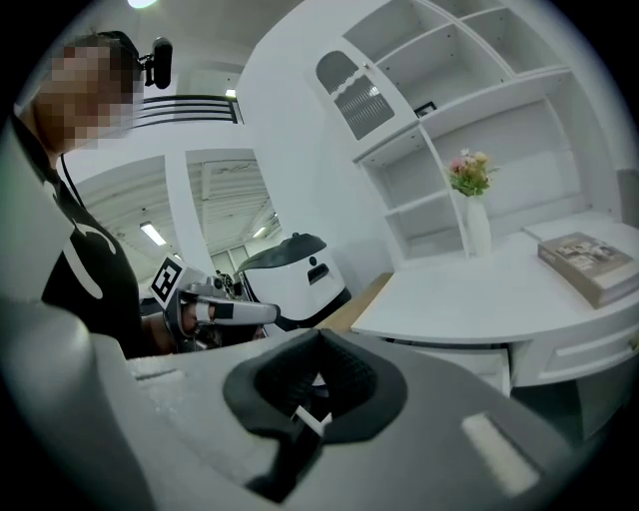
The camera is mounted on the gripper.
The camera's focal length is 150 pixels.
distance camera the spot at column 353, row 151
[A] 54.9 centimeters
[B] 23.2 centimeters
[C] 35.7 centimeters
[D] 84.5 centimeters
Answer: [A]
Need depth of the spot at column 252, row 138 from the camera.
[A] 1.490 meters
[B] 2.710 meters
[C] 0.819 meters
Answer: [A]
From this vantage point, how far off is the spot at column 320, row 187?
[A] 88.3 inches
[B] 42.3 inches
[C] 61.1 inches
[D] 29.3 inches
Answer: [B]
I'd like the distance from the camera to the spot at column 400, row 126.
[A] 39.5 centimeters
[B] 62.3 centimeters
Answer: [A]
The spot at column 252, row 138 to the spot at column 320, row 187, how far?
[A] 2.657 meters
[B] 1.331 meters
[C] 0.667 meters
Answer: [B]
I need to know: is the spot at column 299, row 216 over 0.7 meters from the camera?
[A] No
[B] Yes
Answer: [B]
